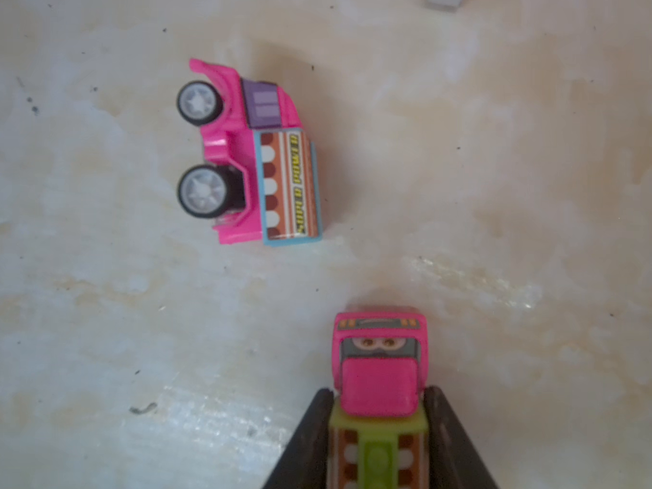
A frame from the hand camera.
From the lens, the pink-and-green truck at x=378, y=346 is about 0.09 m away.
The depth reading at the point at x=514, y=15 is 0.10 m.
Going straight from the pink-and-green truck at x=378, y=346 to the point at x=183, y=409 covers 0.08 m.
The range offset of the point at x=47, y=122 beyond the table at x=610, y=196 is 0.03 m.
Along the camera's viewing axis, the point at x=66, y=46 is 0.13 m out.
